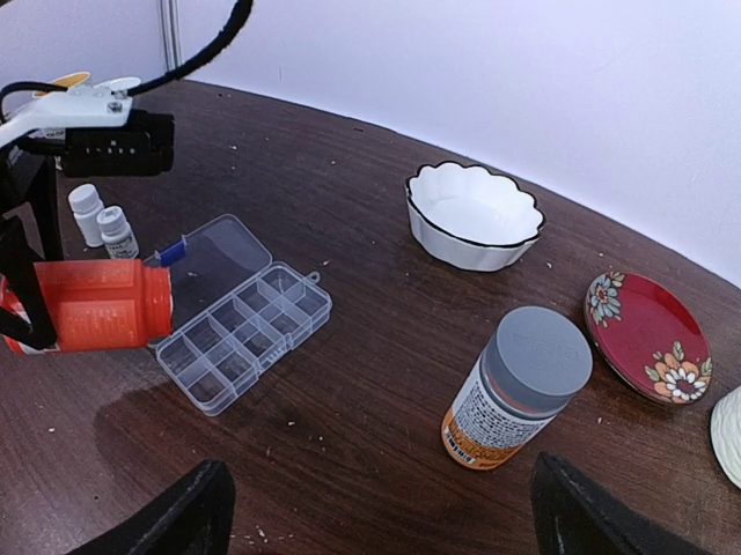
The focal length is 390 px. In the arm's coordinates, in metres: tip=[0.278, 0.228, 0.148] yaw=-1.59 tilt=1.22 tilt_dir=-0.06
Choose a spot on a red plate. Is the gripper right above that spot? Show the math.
Red plate: pixel (650, 338)
Spot straight below the gripper: (357, 545)
Gap right in the image ≈ 0.276 m
Gap up in the image ≈ 0.154 m
Image right, in the arm's axes = (cos(yaw), sin(yaw)) = (cos(-1.59), sin(-1.59)) = (-0.019, -1.000)
Image up, in the arm's axes = (-sin(yaw), cos(yaw)) = (1.000, -0.019)
Move = gap right × image right + gap up × image up = 0.276 × (-0.019, -1.000) + 0.154 × (1.000, -0.019) = (0.149, -0.279) m
Goal = tip + move = (0.278, 0.228) + (0.149, -0.279) = (0.427, -0.051) m
Length of the move = √(0.149² + (-0.279)²) = 0.316 m
Lined up (within 0.02 m)? 0.316 ≥ 0.02, so no
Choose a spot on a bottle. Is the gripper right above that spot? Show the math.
Bottle: pixel (534, 364)
Spot straight below the gripper: (357, 545)
Gap right in the image ≈ 0.072 m
Gap up in the image ≈ 0.061 m
Image right, in the arm's axes = (cos(yaw), sin(yaw)) = (cos(-1.59), sin(-1.59)) = (-0.019, -1.000)
Image up, in the arm's axes = (-sin(yaw), cos(yaw)) = (1.000, -0.019)
Move = gap right × image right + gap up × image up = 0.072 × (-0.019, -1.000) + 0.061 × (1.000, -0.019) = (0.060, -0.073) m
Goal = tip + move = (0.278, 0.228) + (0.060, -0.073) = (0.338, 0.155) m
Length of the move = √(0.060² + (-0.073)²) = 0.094 m
Lined up (within 0.02 m)? 0.094 ≥ 0.02, so no
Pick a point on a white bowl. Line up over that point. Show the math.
White bowl: pixel (471, 216)
Spot straight below the gripper: (357, 545)
Gap right in the image ≈ 0.111 m
Gap up in the image ≈ 0.308 m
Image right, in the arm's axes = (cos(yaw), sin(yaw)) = (cos(-1.59), sin(-1.59)) = (-0.019, -1.000)
Image up, in the arm's axes = (-sin(yaw), cos(yaw)) = (1.000, -0.019)
Move = gap right × image right + gap up × image up = 0.111 × (-0.019, -1.000) + 0.308 × (1.000, -0.019) = (0.306, -0.117) m
Goal = tip + move = (0.278, 0.228) + (0.306, -0.117) = (0.584, 0.111) m
Length of the move = √(0.306² + (-0.117)²) = 0.328 m
Lined up before the move (within 0.02 m)? 0.328 ≥ 0.02, so no
